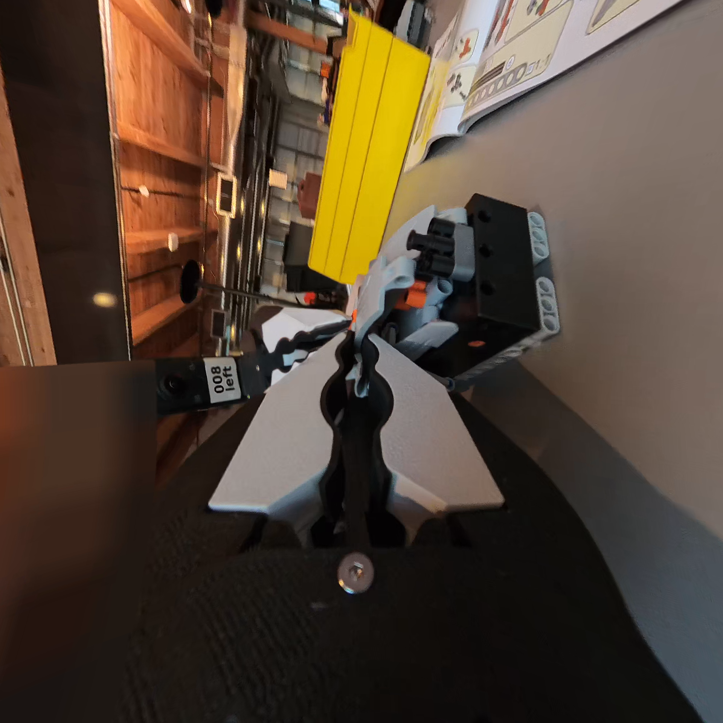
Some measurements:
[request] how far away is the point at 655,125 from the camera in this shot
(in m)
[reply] About 0.088 meters
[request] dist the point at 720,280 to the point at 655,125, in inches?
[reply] About 2.1 inches
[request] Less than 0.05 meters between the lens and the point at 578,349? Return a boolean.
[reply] False
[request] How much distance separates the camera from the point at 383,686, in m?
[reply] About 0.039 meters
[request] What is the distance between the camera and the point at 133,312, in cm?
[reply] About 459.7 centimeters
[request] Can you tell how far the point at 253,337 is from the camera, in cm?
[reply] About 24.9 centimeters
